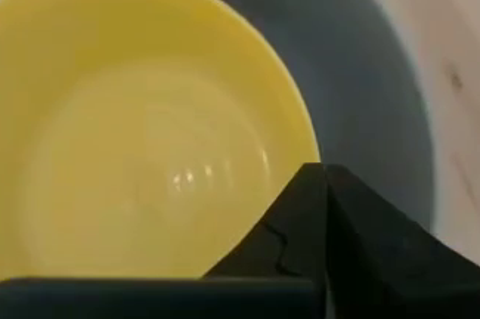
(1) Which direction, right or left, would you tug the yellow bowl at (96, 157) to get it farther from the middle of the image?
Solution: left
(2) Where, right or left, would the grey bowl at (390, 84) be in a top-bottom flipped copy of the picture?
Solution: right
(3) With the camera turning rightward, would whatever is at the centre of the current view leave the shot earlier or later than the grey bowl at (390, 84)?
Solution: earlier
